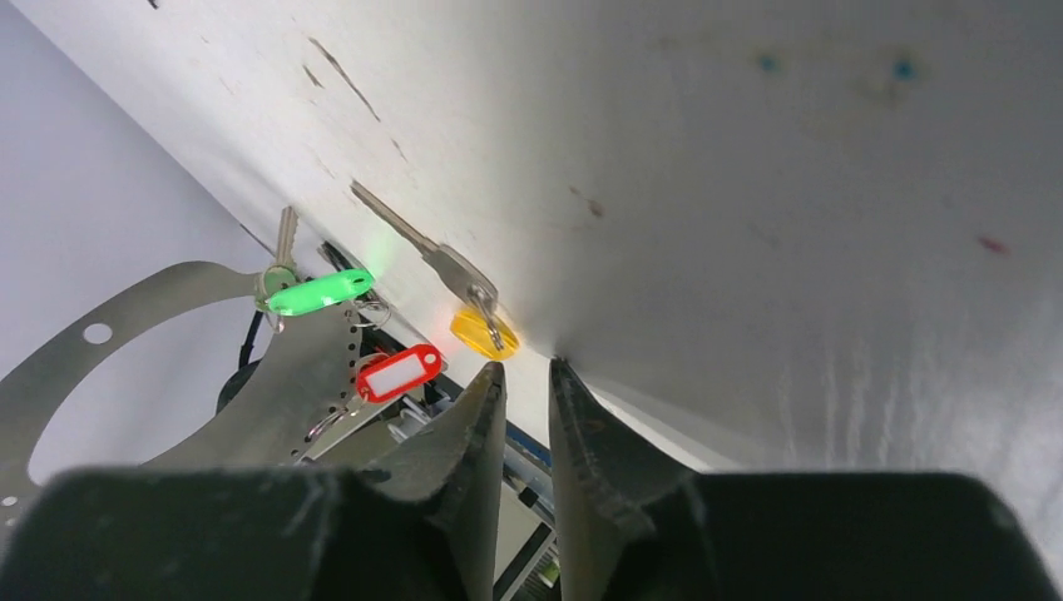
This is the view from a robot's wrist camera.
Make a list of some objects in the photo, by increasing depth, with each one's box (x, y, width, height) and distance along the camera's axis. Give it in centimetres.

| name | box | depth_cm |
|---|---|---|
| silver key | [350, 179, 153, 172] | 14.2 |
| yellow key tag | [450, 307, 69, 54] | 17.1 |

